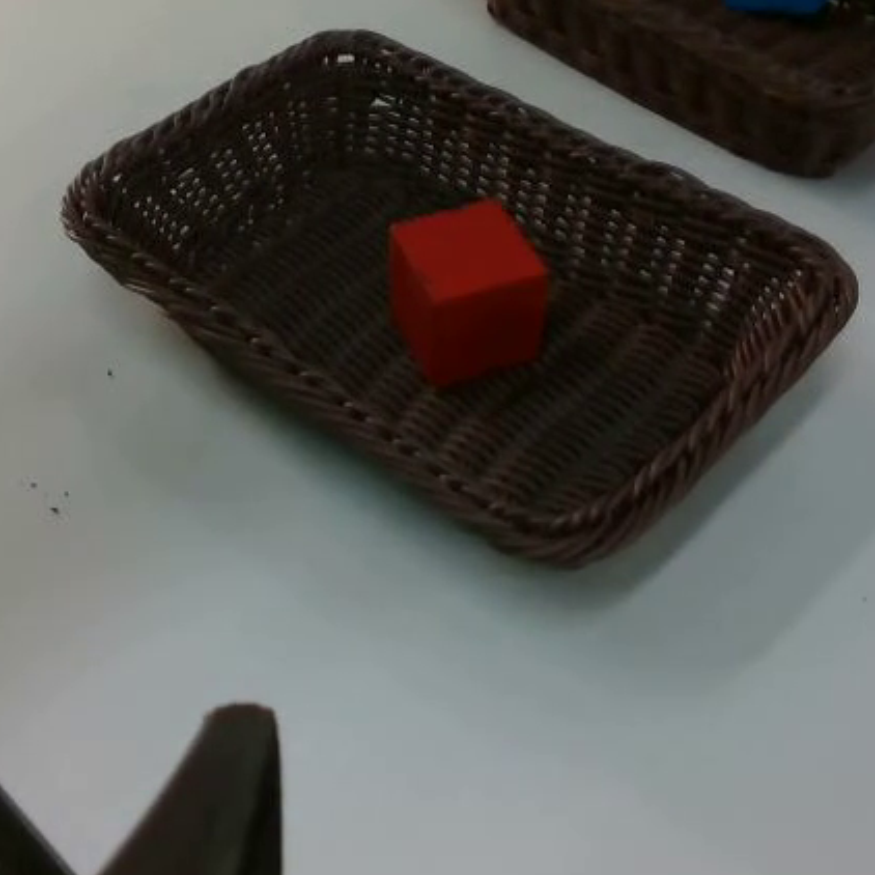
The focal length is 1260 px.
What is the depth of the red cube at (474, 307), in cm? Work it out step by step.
Real span ~ 6.8 cm
Opposite edges: (450, 210), (490, 371)
Span in pixels = sqrt((490 - 450)**2 + (371 - 210)**2) = 166 px
Distance = focal length * real span / span in pixels = 1260 * 6.8 / 166 = 51.6 cm
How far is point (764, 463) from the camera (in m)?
0.506
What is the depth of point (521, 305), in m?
0.501
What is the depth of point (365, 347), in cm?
54.2
